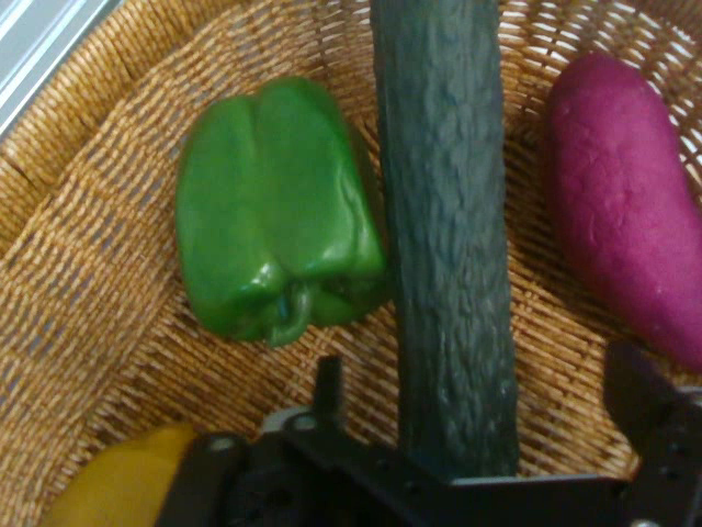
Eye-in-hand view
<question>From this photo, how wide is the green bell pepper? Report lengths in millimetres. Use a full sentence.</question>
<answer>To fit around the green bell pepper, the fingers should spread 62 mm.</answer>
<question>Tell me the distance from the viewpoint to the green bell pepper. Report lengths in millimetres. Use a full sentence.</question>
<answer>Seen from the camera, the green bell pepper lies at a depth of 200 mm.</answer>
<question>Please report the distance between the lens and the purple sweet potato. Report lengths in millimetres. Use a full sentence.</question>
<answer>The camera sees the purple sweet potato at a depth of 215 mm.</answer>
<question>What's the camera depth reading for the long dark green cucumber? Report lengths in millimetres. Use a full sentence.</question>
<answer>The depth at the long dark green cucumber is 179 mm.</answer>
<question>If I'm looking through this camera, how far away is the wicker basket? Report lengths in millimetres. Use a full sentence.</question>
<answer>From where the picture was taken, the wicker basket is about 246 mm away.</answer>
